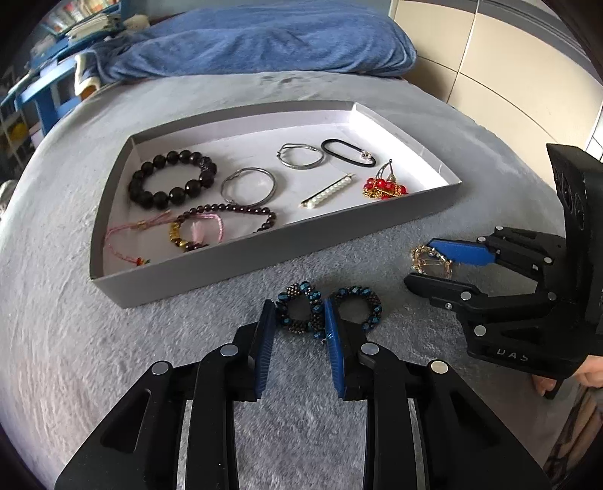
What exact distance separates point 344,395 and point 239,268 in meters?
0.089

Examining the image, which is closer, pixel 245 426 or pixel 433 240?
pixel 245 426

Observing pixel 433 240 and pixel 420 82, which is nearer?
pixel 433 240

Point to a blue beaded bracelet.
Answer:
(316, 308)

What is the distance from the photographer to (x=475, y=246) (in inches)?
5.55

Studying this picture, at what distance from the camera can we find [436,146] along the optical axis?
1.039 feet

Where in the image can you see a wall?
(509, 68)

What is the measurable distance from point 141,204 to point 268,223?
0.356 ft

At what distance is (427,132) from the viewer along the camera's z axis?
13.87 inches

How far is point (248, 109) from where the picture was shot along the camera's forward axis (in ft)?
0.732

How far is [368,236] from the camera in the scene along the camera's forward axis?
0.166 m

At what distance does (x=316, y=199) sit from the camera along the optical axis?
17.8 centimetres

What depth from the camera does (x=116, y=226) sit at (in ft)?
0.417

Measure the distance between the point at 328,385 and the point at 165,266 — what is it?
3.89 inches

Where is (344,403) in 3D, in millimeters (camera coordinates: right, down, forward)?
(22, 78, 97)

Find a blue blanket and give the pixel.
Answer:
[264, 41]

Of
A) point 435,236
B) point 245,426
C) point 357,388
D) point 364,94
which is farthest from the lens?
point 364,94

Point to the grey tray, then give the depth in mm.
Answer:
(271, 256), 132 mm

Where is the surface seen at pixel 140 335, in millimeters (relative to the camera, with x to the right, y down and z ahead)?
(-93, 50, 103)

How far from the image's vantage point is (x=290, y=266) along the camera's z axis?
144 millimetres

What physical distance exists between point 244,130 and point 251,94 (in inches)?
7.66
